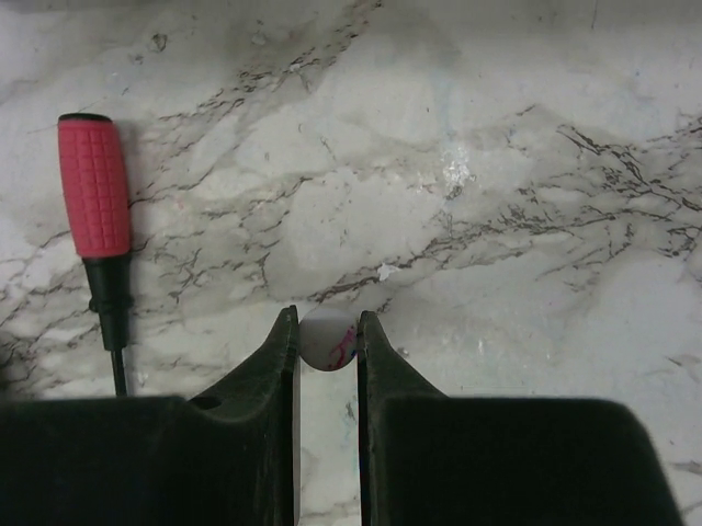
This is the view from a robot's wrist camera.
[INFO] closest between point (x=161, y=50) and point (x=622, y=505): point (x=622, y=505)
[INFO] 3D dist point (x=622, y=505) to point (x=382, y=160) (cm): 16.3
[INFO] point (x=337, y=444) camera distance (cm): 19.7
